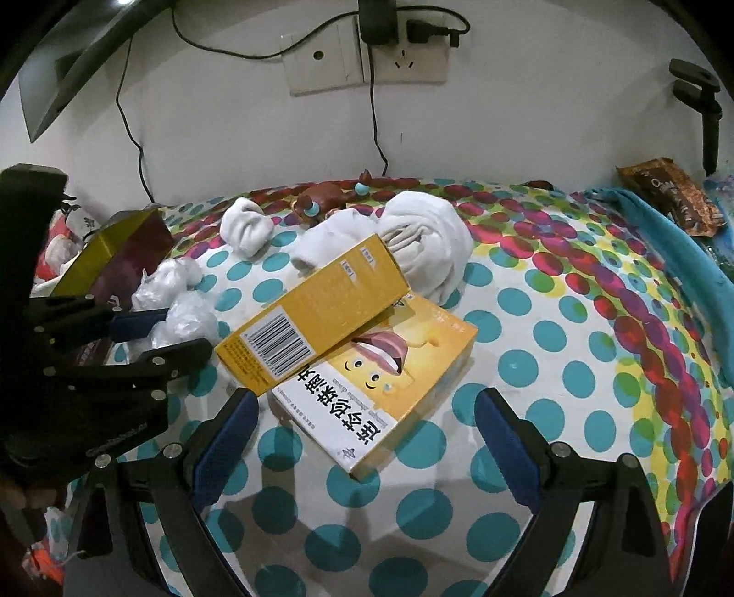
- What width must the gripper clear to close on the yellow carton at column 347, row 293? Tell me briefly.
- Probably around 29 millimeters.
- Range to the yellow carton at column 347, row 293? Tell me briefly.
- Roughly 114 millimeters.
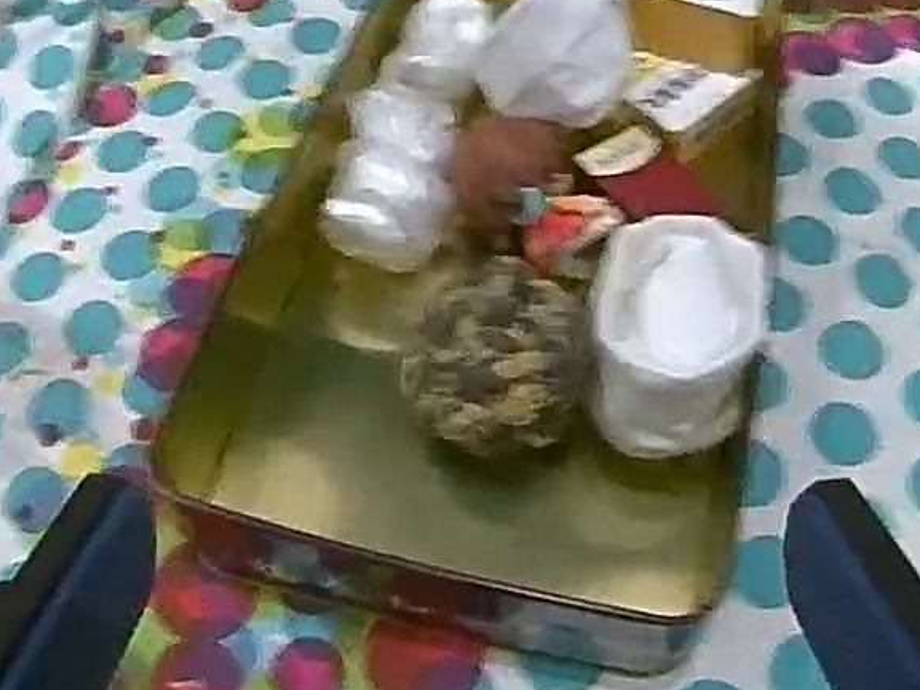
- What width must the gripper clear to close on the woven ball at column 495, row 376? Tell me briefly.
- Probably around 50 millimeters.
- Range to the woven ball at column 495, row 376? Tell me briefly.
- Roughly 264 millimeters.
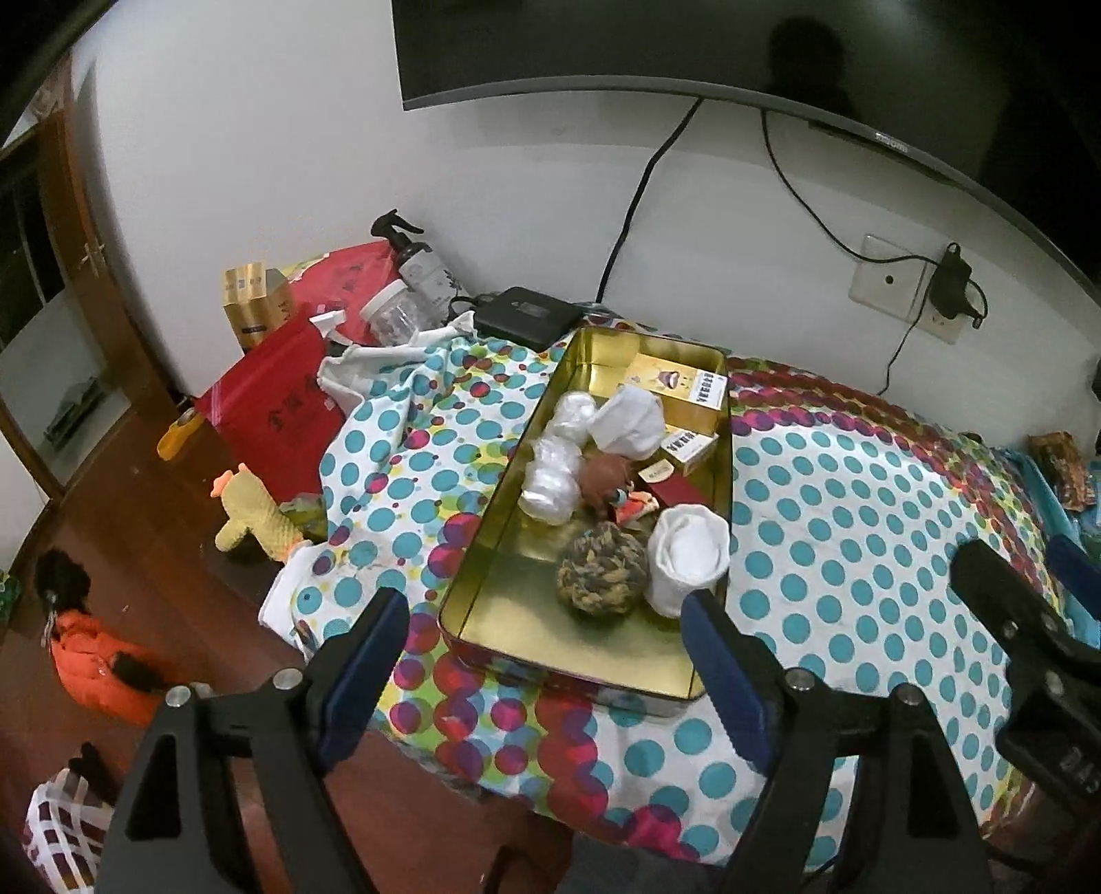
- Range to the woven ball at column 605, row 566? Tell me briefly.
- Roughly 235 millimeters.
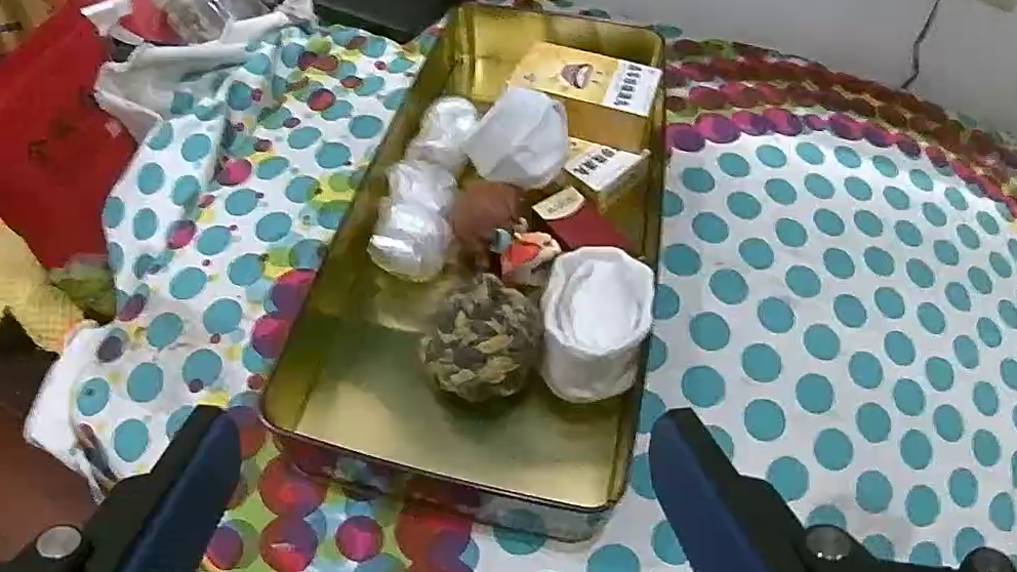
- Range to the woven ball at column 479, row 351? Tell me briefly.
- Roughly 264 millimeters.
